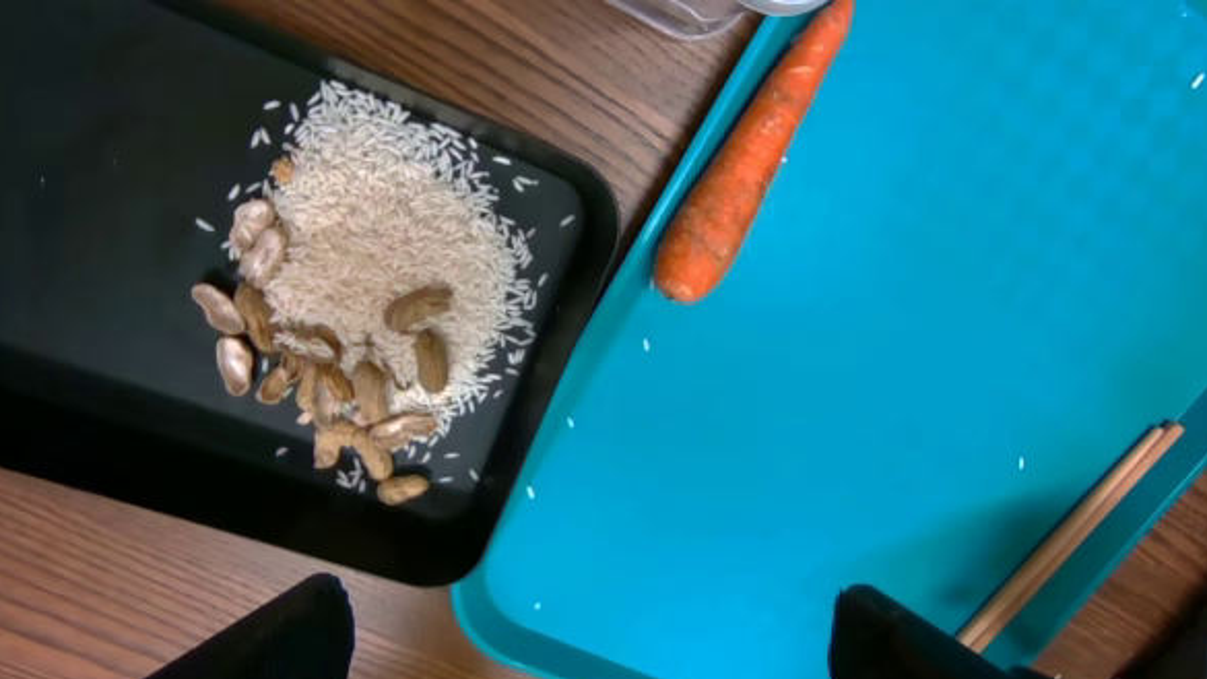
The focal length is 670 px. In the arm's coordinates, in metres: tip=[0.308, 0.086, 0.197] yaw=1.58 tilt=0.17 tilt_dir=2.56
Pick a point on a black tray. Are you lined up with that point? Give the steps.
Black tray: pixel (104, 93)
Spot straight below the gripper: (548, 307)
Gap right in the image ≈ -0.162 m
Gap up in the image ≈ 0.081 m
Image right, in the arm's axes = (cos(yaw), sin(yaw)) = (cos(1.58), sin(1.58)) = (-0.009, 1.000)
Image up, in the arm's axes = (-sin(yaw), cos(yaw)) = (-1.000, -0.009)
Move = gap right × image right + gap up × image up = -0.162 × (-0.009, 1.000) + 0.081 × (-1.000, -0.009) = (-0.080, -0.163) m
New position = tip + move = (0.308, 0.086) + (-0.080, -0.163) = (0.228, -0.077) m
Distance to move = √((-0.080)² + (-0.163)²) = 0.182 m
Lined up (within 0.02 m)? 0.182 ≥ 0.02, so no
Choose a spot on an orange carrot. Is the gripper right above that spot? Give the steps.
Orange carrot: pixel (708, 228)
Spot straight below the gripper: (548, 307)
Gap right in the image ≈ 0.061 m
Gap up in the image ≈ 0.035 m
Image right, in the arm's axes = (cos(yaw), sin(yaw)) = (cos(1.58), sin(1.58)) = (-0.009, 1.000)
Image up, in the arm's axes = (-sin(yaw), cos(yaw)) = (-1.000, -0.009)
Move = gap right × image right + gap up × image up = 0.061 × (-0.009, 1.000) + 0.035 × (-1.000, -0.009) = (-0.036, 0.061) m
New position = tip + move = (0.308, 0.086) + (-0.036, 0.061) = (0.272, 0.147) m
Distance to move = √((-0.036)² + 0.061²) = 0.071 m
Lined up (within 0.02 m)? 0.071 ≥ 0.02, so no
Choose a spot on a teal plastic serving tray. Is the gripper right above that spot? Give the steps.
Teal plastic serving tray: pixel (846, 426)
Spot straight below the gripper: (548, 307)
Gap right in the image ≈ 0.140 m
Gap up in the image ≈ -0.059 m
Image right, in the arm's axes = (cos(yaw), sin(yaw)) = (cos(1.58), sin(1.58)) = (-0.009, 1.000)
Image up, in the arm's axes = (-sin(yaw), cos(yaw)) = (-1.000, -0.009)
Move = gap right × image right + gap up × image up = 0.140 × (-0.009, 1.000) + (-0.059) × (-1.000, -0.009) = (0.058, 0.141) m
New position = tip + move = (0.308, 0.086) + (0.058, 0.141) = (0.366, 0.227) m
Distance to move = √(0.058² + 0.141²) = 0.152 m
Lined up (within 0.02 m)? 0.152 ≥ 0.02, so no
